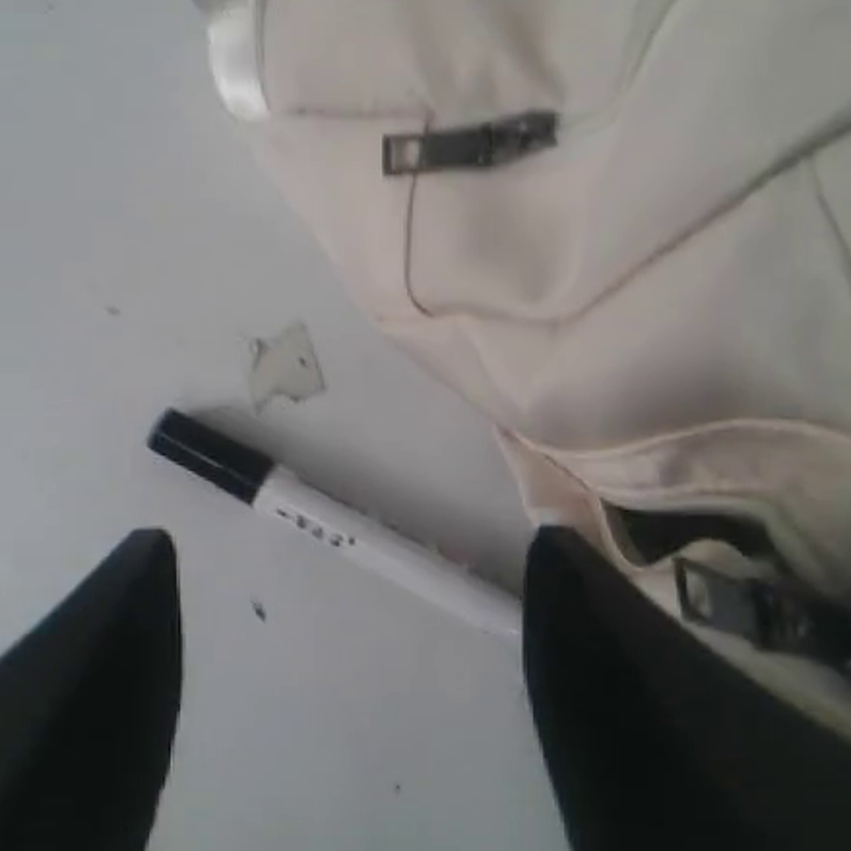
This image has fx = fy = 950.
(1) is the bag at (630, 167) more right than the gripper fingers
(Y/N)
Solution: Y.
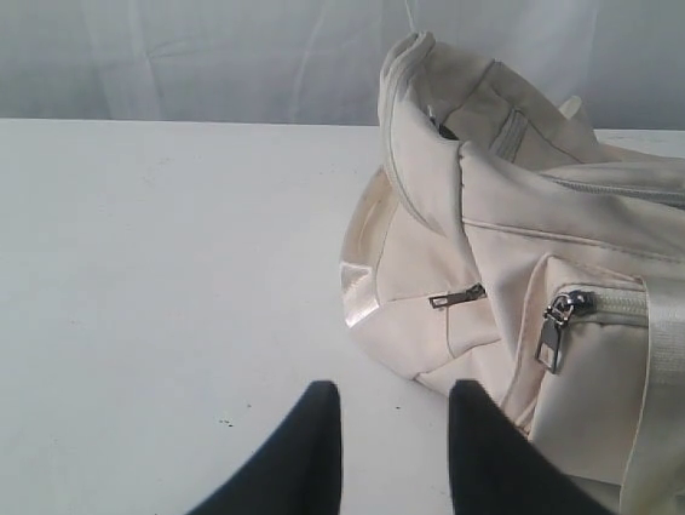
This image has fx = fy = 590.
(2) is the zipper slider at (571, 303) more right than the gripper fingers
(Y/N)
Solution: Y.
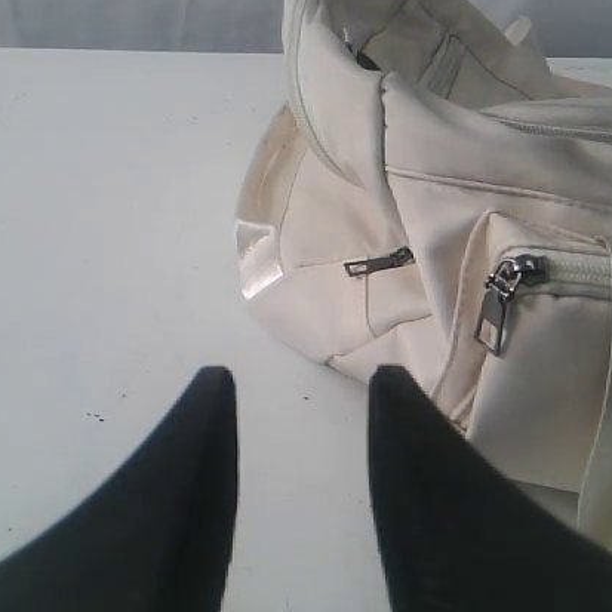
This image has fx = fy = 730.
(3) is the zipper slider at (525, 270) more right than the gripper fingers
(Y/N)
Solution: Y.
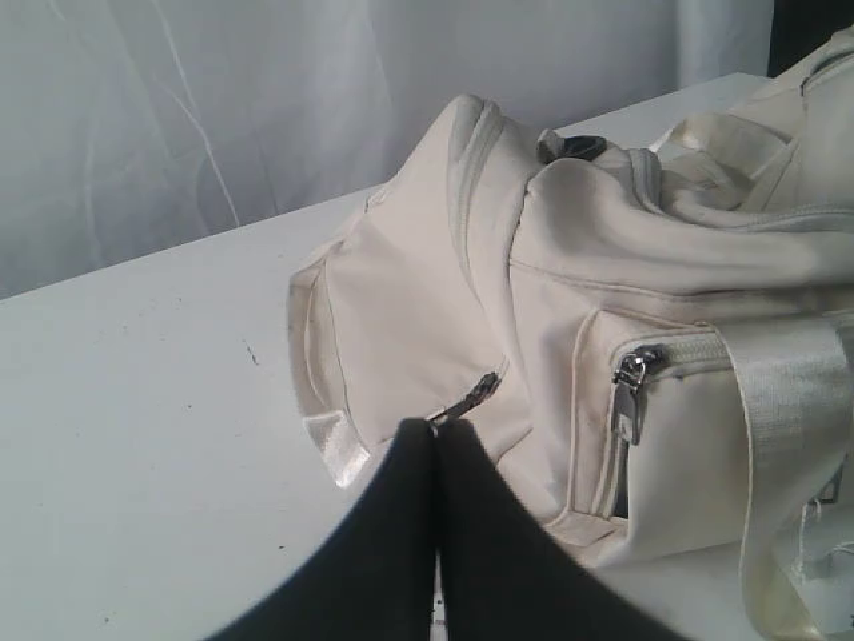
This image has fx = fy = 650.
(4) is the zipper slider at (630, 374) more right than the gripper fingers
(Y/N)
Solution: Y.
